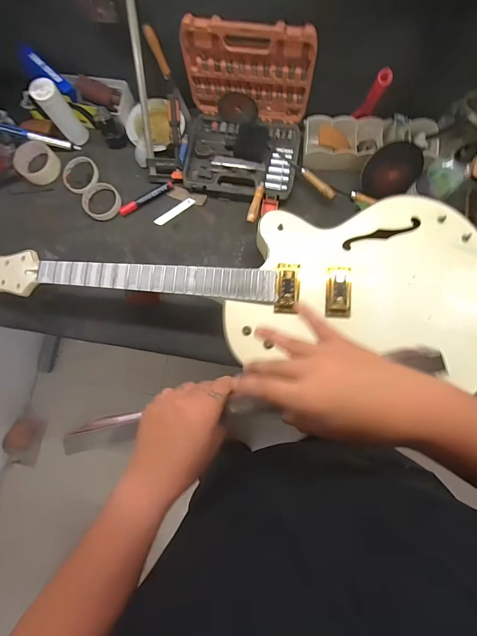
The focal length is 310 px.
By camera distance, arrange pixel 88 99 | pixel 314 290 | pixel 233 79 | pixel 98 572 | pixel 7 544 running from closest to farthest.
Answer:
pixel 98 572, pixel 314 290, pixel 233 79, pixel 88 99, pixel 7 544

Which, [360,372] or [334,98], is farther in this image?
[334,98]

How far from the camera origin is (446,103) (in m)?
0.620

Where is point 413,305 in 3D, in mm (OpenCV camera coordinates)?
(316, -22, 563)

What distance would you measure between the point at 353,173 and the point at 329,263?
0.800 feet

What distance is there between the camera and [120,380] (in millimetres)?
1085

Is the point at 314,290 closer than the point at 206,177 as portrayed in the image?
Yes

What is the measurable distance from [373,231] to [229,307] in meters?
0.308

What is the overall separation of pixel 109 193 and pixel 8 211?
248mm

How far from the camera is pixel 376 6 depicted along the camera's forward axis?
1.941 ft

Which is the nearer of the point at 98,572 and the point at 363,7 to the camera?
the point at 98,572

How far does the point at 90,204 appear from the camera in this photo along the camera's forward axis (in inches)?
28.78

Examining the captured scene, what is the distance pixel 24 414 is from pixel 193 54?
1.481m

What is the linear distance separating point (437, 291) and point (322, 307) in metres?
0.213

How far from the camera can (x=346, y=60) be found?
0.679m

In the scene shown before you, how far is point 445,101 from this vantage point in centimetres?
61.9

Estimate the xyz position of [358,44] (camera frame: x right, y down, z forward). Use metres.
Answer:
(0.249, -0.570, 0.652)

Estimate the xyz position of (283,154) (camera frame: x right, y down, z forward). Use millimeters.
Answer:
(101, -370, 708)

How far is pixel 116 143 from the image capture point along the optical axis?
0.736 m

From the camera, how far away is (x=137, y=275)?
1.938ft

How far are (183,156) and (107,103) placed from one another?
21.8cm

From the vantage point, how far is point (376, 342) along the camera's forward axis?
22.10 inches

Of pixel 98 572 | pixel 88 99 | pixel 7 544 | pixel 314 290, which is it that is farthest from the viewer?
pixel 7 544
